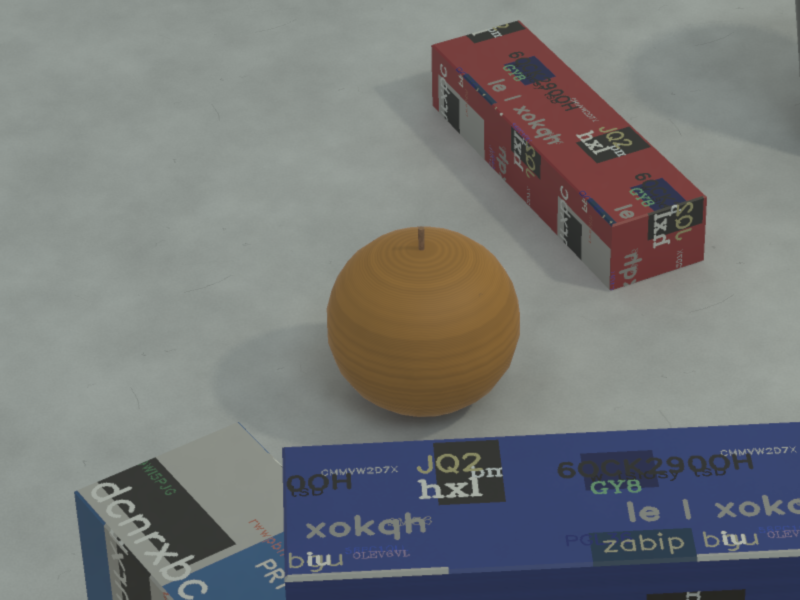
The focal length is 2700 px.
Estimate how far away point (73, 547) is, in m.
1.05
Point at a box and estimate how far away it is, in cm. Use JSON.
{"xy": [569, 155], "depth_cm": 120.3}
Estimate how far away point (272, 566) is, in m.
0.81
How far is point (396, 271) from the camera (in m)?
1.08
